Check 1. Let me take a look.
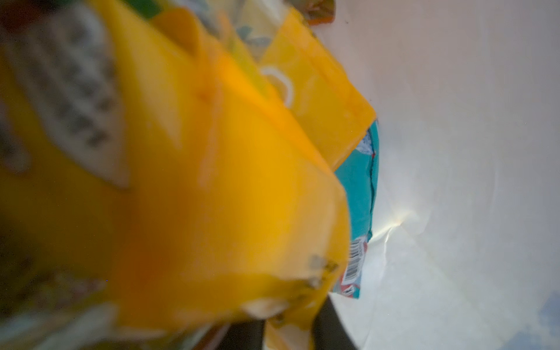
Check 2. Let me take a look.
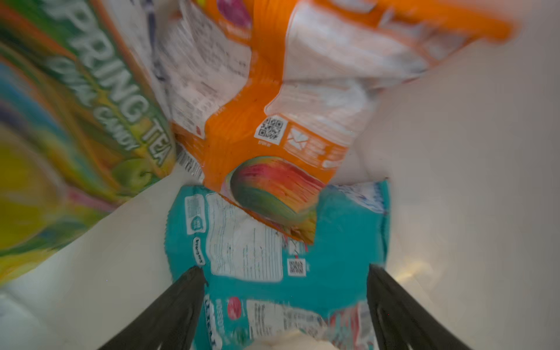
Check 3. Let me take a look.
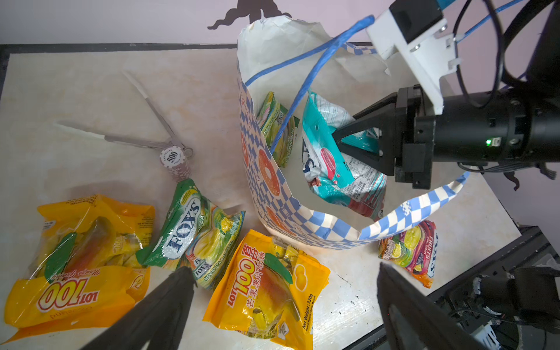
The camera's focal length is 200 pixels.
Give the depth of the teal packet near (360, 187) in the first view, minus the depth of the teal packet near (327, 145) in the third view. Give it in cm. -7.5 cm
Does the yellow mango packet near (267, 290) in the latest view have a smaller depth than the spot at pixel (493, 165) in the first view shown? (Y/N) N
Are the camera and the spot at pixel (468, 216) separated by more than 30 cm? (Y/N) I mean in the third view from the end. N
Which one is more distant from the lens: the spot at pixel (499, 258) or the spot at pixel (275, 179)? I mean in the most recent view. The spot at pixel (499, 258)
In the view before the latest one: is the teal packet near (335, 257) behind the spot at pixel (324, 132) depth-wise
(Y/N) Y
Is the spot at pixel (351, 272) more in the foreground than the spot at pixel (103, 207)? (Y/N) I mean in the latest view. N
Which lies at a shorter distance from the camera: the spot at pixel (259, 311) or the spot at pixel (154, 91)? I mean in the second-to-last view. The spot at pixel (154, 91)
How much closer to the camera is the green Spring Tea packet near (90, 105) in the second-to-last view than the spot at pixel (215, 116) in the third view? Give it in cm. 39.2 cm
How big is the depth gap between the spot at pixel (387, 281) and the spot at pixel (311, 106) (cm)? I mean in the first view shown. 7.3 cm
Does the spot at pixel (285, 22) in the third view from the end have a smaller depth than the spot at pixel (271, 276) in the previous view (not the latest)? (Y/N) Y
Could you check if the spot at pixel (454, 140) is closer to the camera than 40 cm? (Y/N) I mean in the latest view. Y
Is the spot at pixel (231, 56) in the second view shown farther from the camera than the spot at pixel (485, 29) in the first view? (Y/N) Y
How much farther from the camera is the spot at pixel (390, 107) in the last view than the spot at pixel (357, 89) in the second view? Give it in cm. 11.7 cm
